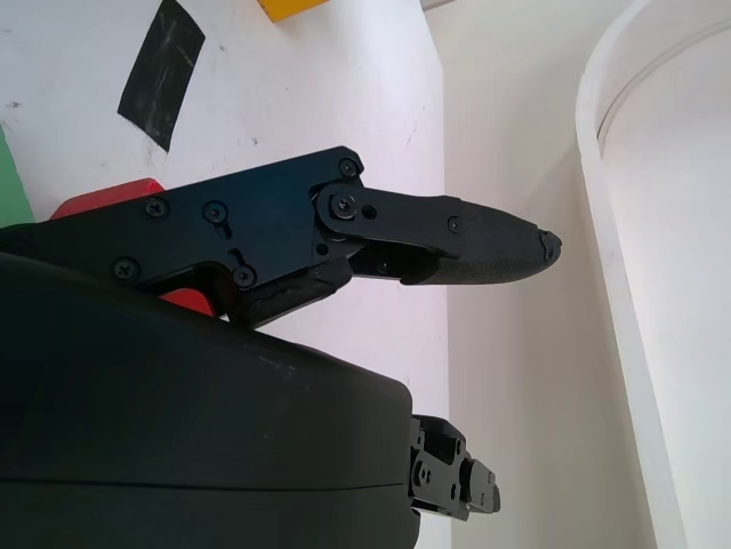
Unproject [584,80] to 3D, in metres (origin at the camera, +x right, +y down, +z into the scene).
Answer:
(0.389, -0.363, 0.829)

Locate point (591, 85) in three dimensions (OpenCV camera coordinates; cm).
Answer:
(39.8, -35.1, 82.1)

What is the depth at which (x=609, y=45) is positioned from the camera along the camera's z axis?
2.818 feet

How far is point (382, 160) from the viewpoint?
0.530 metres

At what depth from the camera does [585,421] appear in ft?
2.184

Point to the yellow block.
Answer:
[299, 8]

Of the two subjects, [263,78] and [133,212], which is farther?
[263,78]

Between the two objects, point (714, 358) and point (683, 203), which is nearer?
point (714, 358)

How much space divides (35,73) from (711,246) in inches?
36.27

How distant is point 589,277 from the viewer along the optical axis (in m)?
0.746

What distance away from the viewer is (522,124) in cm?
92.0

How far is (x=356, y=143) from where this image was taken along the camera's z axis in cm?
45.8

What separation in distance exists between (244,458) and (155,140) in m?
0.193

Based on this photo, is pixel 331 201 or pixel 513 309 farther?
pixel 513 309

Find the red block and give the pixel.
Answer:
(107, 200)

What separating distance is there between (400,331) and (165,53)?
37.1cm

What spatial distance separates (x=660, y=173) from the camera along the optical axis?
0.857 metres

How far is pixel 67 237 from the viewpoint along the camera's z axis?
68 millimetres

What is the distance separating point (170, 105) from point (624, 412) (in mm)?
698
